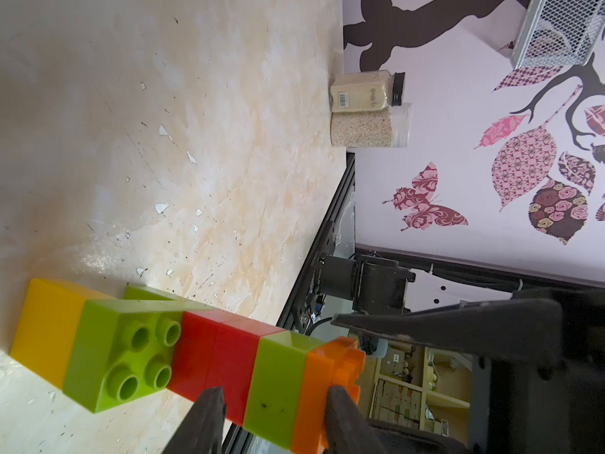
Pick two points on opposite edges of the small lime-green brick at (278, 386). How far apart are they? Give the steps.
Real size ≈ 1.8 cm
Opposite edges: (252, 378), (299, 393)
Size in pixels = √((299 - 252)² + (393 - 378)²) = 49 px
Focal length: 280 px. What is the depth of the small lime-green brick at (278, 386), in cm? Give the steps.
Depth = focal length · real size / size in pixels = 280 · 1.8 / 49 = 10.3 cm
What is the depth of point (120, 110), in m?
0.14
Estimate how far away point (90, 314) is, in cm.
10.3
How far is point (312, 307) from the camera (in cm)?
45.3
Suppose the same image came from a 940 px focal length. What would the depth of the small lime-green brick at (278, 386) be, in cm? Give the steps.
Depth = focal length · real size / size in pixels = 940 · 1.8 / 49 = 34.5 cm
